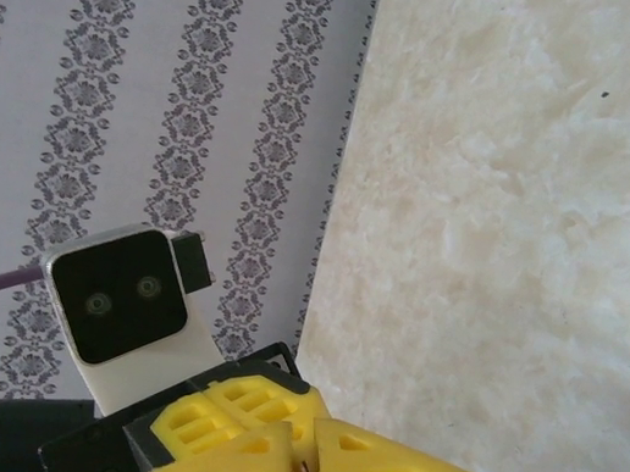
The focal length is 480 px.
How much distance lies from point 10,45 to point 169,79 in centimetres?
18.6

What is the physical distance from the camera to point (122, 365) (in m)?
0.171

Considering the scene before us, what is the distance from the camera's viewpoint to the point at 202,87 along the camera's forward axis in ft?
2.207

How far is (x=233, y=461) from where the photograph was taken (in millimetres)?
71

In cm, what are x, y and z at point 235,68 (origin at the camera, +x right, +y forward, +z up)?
(-11.4, 69.2, 23.7)

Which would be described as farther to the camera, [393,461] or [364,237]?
[364,237]

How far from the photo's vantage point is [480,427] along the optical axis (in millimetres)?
380

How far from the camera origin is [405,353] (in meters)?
0.479

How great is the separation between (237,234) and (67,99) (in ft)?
0.927

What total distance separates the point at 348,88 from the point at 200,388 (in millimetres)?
680

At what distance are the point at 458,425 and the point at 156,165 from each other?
1.620ft

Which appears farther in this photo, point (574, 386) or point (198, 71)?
point (198, 71)

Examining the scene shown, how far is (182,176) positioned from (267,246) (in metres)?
0.164

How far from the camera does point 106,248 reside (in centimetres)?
16.5

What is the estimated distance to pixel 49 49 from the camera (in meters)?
0.585

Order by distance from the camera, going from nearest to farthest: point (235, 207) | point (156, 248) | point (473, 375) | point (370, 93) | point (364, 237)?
point (156, 248) → point (473, 375) → point (364, 237) → point (370, 93) → point (235, 207)

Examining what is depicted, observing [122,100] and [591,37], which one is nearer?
[591,37]

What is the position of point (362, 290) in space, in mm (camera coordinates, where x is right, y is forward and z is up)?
(55, 570, -66)

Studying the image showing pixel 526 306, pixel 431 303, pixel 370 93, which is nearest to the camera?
pixel 526 306

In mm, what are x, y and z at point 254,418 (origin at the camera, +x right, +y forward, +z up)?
(-17, 133, -52)

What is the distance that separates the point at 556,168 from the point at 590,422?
18.5 cm

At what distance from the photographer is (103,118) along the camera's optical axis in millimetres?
620

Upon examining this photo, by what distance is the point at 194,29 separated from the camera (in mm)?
662
